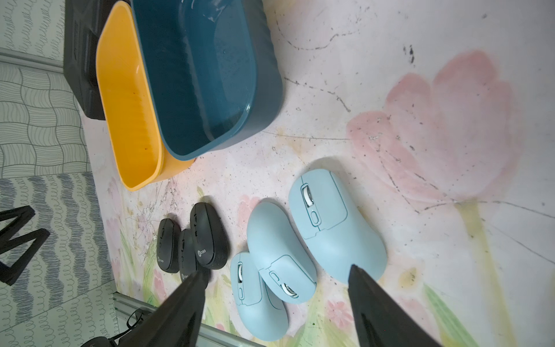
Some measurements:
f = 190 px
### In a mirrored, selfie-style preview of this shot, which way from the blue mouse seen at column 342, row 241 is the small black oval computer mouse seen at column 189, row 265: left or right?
right

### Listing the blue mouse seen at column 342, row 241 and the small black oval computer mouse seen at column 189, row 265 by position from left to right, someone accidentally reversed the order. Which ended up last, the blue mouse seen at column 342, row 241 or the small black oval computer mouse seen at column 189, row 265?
the small black oval computer mouse

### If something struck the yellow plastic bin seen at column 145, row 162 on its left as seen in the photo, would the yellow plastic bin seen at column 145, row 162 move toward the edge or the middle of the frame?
the middle

